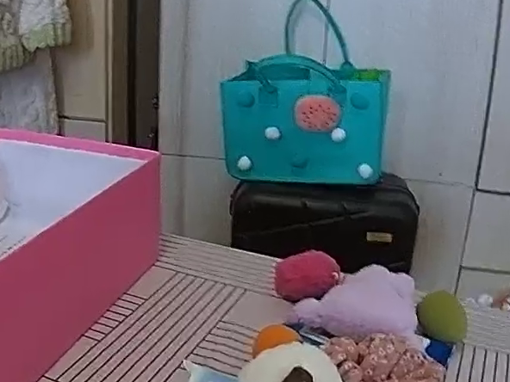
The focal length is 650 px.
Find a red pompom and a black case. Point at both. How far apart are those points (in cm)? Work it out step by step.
Red pompom: pixel (307, 274), depth ≈ 56.4 cm
Black case: pixel (326, 217), depth ≈ 117.0 cm
Difference in the image plane ≈ 12.5 cm
Depth difference = 117.0 - 56.4 = 60.6 cm
Straight-line distance = sqrt(difference in the image plane^2 + depth difference^2) = sqrt(12.5^2 + 60.6^2) = 61.9 cm
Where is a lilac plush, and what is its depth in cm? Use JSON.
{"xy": [365, 298], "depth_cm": 49.8}
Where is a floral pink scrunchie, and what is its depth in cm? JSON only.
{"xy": [391, 376], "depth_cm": 43.7}
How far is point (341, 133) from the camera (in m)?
1.151
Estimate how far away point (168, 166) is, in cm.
143.0
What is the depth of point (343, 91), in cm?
111.6
